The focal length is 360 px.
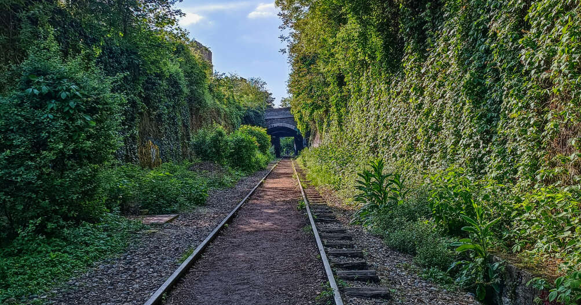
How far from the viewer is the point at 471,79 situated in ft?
19.9

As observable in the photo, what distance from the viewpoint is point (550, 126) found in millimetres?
4257

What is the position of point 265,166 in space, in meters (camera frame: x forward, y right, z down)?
(29.55, -2.08, 1.15)

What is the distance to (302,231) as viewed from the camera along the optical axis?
24.5ft

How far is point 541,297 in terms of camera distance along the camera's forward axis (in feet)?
11.0

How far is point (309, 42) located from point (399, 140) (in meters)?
12.1

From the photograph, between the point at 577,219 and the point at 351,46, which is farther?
the point at 351,46

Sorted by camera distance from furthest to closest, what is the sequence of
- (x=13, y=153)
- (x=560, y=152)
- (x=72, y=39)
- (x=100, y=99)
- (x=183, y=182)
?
(x=183, y=182) > (x=72, y=39) > (x=100, y=99) > (x=13, y=153) > (x=560, y=152)

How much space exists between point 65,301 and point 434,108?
7144 millimetres

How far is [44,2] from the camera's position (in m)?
7.97

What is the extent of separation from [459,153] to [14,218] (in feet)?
24.2

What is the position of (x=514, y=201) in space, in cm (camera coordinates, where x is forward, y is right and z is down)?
(457, 281, 61)

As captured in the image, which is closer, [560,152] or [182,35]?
[560,152]

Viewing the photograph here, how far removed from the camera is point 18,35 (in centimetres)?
751

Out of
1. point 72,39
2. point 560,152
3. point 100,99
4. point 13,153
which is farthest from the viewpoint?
point 72,39

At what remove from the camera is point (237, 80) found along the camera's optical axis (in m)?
45.3

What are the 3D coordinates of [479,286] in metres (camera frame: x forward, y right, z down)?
(4.17, 2.15, 1.52)

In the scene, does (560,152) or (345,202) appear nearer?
(560,152)

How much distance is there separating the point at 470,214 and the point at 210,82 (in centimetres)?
2285

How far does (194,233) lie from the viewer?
23.8 feet

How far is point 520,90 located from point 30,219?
7448mm

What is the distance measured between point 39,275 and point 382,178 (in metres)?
6.39

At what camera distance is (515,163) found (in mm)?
4853
